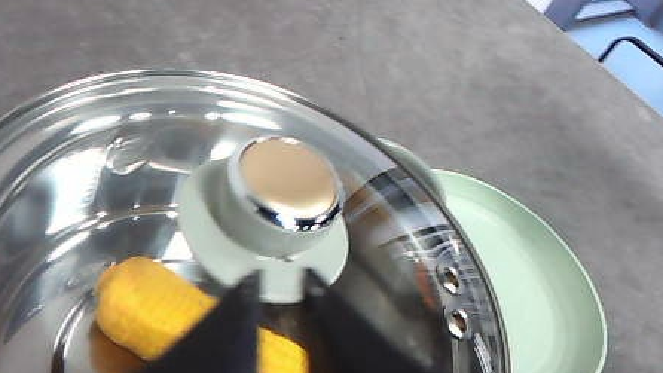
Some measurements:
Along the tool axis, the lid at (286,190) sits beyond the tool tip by 4.4 in.
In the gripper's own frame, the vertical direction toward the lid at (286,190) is down.
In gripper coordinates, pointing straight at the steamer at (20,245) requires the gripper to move down.
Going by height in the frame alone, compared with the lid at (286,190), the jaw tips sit lower.
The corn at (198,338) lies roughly 1.4 in from the fingertips.
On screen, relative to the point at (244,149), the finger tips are lower.
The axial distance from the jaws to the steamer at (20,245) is 6.0 in.
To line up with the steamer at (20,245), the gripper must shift left.
